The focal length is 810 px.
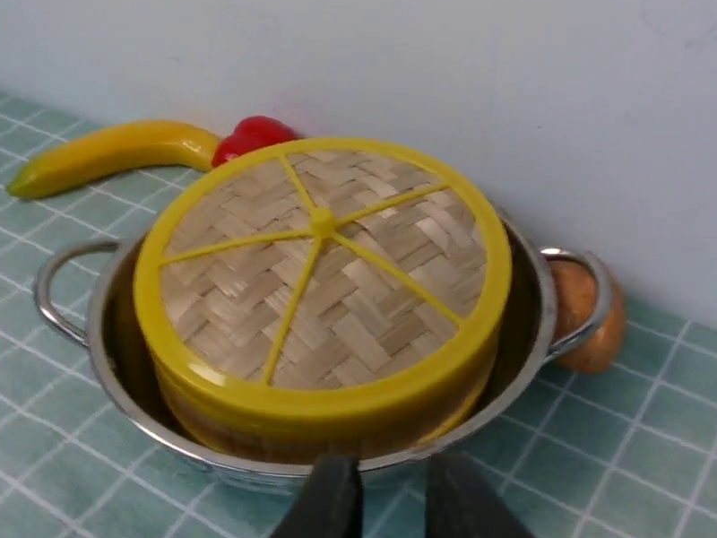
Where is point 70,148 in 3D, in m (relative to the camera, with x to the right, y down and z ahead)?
(-0.242, -0.101, 0.694)

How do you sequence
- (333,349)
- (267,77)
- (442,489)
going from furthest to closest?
(267,77) > (333,349) > (442,489)

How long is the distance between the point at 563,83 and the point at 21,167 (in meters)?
0.488

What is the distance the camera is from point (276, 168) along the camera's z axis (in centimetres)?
52.7

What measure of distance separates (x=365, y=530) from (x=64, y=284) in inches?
12.06

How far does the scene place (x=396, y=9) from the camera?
559 millimetres

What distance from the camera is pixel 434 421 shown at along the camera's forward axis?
43.8 centimetres

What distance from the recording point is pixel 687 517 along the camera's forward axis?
45.1 centimetres

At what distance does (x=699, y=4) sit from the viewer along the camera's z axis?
458 millimetres

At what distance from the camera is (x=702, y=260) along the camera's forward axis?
0.547 metres

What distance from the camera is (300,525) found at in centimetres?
9.2

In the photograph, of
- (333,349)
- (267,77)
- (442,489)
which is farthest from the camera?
(267,77)

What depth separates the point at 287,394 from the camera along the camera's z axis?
41.7 centimetres

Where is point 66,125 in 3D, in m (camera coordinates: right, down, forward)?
(-0.283, -0.138, 0.802)

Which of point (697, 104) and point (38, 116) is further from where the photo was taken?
point (38, 116)

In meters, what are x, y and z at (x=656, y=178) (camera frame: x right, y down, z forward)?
(0.194, -0.058, 0.531)

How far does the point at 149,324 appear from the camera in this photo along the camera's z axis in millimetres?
451

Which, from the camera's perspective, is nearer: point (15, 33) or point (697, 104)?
point (697, 104)

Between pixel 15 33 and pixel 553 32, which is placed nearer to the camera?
pixel 553 32

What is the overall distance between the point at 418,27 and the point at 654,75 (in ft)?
0.524

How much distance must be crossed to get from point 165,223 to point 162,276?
4.6 centimetres

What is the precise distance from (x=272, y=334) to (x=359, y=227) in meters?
0.090

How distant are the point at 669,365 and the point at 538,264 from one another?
121 millimetres
